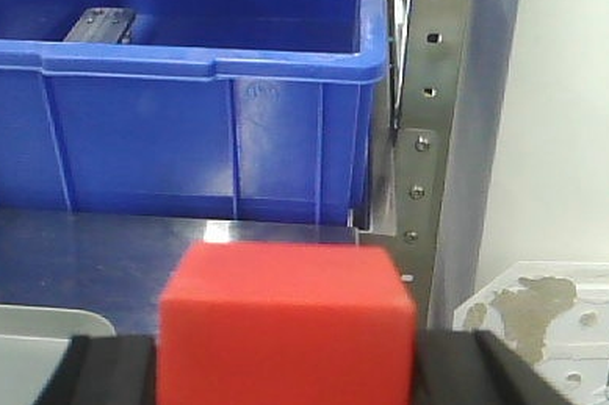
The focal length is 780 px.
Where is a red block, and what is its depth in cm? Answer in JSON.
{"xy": [285, 338], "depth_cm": 10.1}
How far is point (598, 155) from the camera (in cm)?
75.9
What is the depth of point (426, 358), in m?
0.11
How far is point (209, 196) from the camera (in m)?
0.59
